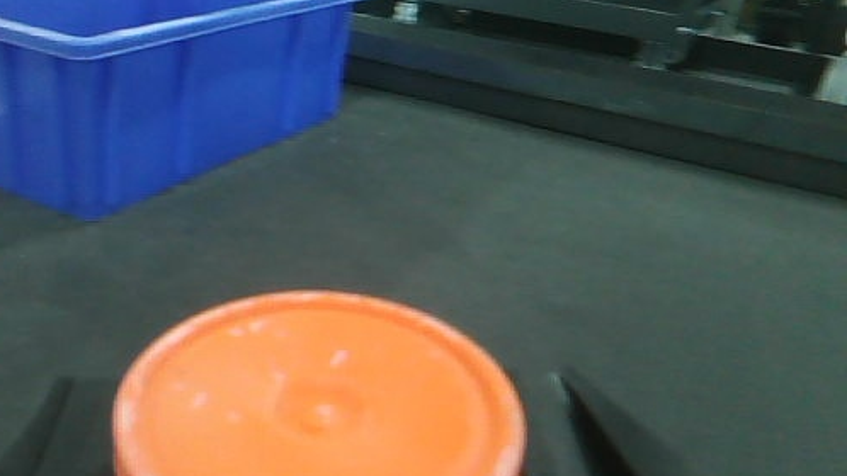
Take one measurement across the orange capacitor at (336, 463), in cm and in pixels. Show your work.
True size ≈ 4.2 cm
Edge pixels: (114, 463), (524, 463)
Size in the image = 524 − 114 = 410 px
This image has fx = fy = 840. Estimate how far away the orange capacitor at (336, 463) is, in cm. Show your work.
Distance from the camera = focal length × true size / size in the image = 840 × 4.2 / 410 = 8.6 cm
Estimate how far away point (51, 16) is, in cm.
105.3
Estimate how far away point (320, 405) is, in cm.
9.2
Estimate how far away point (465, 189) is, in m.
0.898
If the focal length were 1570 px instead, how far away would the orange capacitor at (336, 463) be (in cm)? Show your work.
Distance from the camera = focal length × true size / size in the image = 1570 × 4.2 / 410 = 16.1 cm
